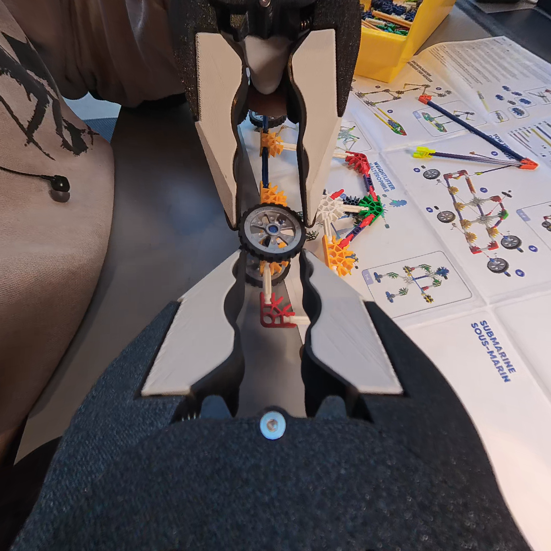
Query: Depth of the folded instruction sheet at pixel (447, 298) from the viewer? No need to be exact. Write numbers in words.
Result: One hundred eighty-four millimetres
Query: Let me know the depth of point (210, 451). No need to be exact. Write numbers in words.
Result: Forty-seven millimetres
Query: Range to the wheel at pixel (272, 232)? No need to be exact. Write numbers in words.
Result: One hundred fifty-four millimetres
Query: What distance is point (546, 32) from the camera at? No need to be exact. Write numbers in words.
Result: Three hundred sixty-three millimetres
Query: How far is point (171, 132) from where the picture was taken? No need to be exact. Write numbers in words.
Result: Two hundred ninety-five millimetres
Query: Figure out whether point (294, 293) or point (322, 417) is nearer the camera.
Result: Point (322, 417)
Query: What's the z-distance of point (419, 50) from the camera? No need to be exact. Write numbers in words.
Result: Three hundred fifty-nine millimetres
